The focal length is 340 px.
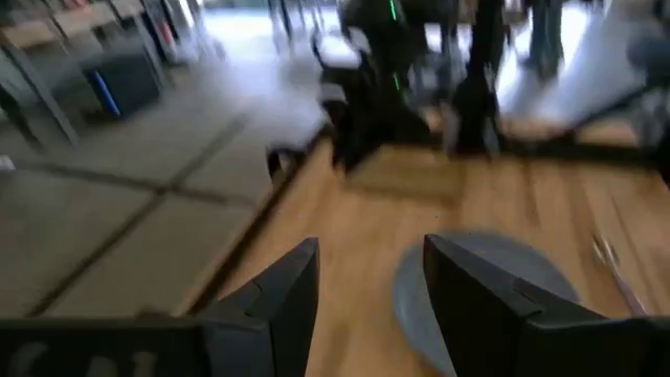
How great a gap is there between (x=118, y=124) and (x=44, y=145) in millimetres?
558

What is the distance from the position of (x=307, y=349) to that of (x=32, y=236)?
2481 mm

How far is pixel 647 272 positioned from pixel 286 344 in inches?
25.68

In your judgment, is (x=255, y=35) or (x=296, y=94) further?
(x=255, y=35)

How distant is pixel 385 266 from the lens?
1.826ft

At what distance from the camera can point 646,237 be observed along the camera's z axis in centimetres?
55.6

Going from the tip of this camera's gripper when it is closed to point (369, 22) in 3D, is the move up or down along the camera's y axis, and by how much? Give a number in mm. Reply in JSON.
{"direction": "up", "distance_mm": 209}

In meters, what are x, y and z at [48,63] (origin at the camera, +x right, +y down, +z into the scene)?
(-2.194, -0.980, 2.542)

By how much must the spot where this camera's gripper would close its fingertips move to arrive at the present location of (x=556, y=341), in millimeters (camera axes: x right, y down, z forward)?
(22, 3, -60)

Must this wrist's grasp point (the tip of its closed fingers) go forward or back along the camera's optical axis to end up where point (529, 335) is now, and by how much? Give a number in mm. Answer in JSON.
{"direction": "back", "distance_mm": 54}

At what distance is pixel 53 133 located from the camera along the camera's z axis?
2.83 metres

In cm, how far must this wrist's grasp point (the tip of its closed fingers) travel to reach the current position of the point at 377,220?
53.6

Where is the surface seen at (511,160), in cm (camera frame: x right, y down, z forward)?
(38.4, -7.1, 74.8)

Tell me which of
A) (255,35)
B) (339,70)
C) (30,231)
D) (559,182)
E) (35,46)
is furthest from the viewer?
(255,35)

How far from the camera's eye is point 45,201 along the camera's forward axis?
2.12 m

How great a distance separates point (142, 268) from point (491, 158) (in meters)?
1.65

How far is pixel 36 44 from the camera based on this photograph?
242.2 centimetres

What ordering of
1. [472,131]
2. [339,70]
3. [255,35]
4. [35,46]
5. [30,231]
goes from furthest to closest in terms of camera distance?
[255,35] > [35,46] > [30,231] > [472,131] > [339,70]

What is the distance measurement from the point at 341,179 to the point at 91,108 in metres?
3.33

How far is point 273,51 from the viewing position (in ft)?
12.98

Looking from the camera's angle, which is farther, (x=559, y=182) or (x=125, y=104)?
(x=125, y=104)

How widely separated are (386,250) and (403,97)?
0.27m

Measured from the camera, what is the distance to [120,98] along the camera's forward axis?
2751 millimetres

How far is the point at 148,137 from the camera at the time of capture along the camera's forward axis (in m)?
2.66

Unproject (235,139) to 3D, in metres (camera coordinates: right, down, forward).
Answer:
(-0.771, -0.395, 2.533)

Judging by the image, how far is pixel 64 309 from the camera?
1.50 meters

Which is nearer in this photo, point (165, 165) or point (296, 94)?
point (165, 165)
